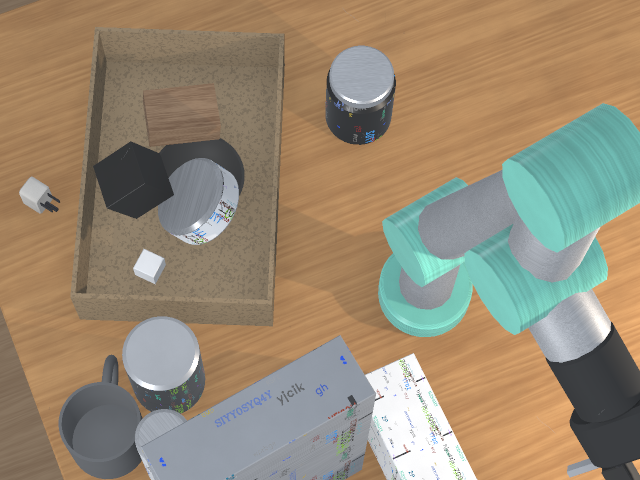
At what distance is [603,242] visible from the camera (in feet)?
5.460

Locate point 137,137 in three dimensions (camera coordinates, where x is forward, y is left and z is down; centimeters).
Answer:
(169.5, 19.7, -11.1)

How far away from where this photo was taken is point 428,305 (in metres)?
1.587

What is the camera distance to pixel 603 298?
1643 millimetres

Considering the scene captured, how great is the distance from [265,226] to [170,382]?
0.792 ft

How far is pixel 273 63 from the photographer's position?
1716 millimetres

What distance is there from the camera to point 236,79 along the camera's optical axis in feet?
5.643

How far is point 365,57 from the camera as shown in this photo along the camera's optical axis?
1617 millimetres

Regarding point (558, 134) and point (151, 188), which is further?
point (151, 188)

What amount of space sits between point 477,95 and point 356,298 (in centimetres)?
27.0

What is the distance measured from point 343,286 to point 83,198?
28.4 cm

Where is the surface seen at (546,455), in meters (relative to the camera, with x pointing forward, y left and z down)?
(1.585, -0.229, 0.217)

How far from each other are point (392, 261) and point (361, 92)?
17.6 centimetres

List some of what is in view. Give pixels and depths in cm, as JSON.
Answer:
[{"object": "mug", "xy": [102, 426], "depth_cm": 158.5}]

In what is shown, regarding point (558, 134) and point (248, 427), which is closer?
point (558, 134)

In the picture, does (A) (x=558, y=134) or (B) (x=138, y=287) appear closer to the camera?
(A) (x=558, y=134)

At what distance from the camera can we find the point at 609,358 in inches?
46.40

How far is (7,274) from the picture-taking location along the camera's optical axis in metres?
1.643
